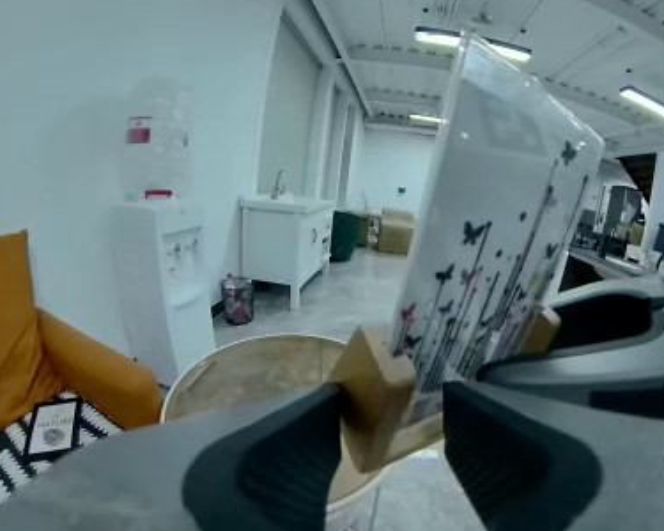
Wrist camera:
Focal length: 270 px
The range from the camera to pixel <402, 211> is 13.1 ft.
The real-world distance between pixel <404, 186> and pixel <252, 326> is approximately 12.4 ft.
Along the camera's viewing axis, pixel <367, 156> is 15.0 ft out.
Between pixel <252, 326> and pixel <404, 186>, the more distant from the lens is pixel <404, 186>.
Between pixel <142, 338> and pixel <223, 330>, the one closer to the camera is pixel <142, 338>.
